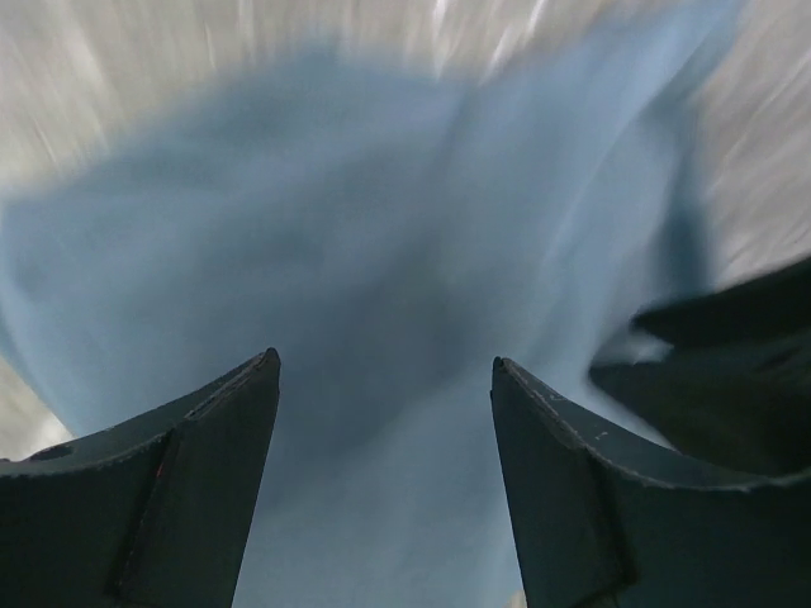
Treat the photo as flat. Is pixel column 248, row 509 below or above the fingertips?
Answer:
Below.
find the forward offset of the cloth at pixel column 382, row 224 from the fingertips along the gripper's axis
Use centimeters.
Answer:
About 7.7 cm.
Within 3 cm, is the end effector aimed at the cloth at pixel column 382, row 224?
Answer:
Yes.
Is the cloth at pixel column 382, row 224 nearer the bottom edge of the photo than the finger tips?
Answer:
No.
